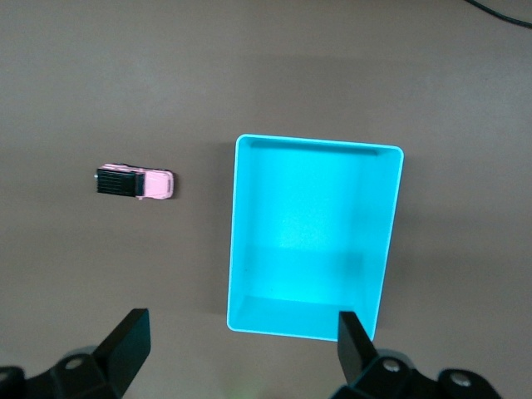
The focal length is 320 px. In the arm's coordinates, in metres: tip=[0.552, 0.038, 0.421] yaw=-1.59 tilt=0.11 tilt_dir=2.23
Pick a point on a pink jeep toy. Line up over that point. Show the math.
Pink jeep toy: at (119, 179)
Going straight down, the gripper lands at: (278, 194)
Offset right in the image ≈ -0.251 m
Offset up in the image ≈ 0.032 m
Image right, in the arm's axes = (cos(yaw), sin(yaw)) = (cos(-1.59), sin(-1.59)) = (-0.019, -1.000)
Image up, in the arm's axes = (-sin(yaw), cos(yaw)) = (1.000, -0.019)
Move = offset right * image right + offset up * image up = -0.251 * (-0.019, -1.000) + 0.032 * (1.000, -0.019) = (0.037, 0.250) m
Goal = tip + move = (0.552, 0.038) + (0.037, 0.250) = (0.589, 0.288) m
Distance to move = sqrt(0.037^2 + 0.250^2) = 0.253 m
Lined up to begin with (within 0.02 m)? 0.253 >= 0.02, so no
